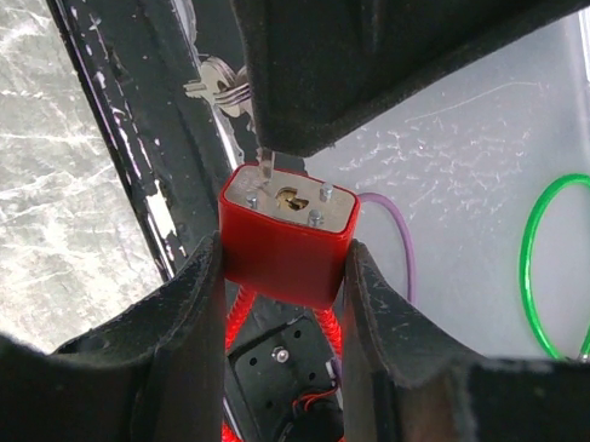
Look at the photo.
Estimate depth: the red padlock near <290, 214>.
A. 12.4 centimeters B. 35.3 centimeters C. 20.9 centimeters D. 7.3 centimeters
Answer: A
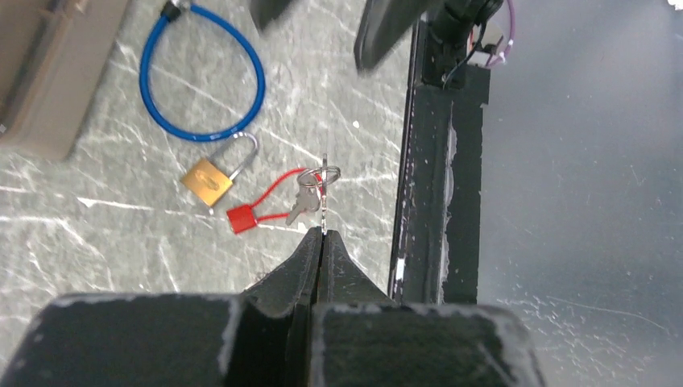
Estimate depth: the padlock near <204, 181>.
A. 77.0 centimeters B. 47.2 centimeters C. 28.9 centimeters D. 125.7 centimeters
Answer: B
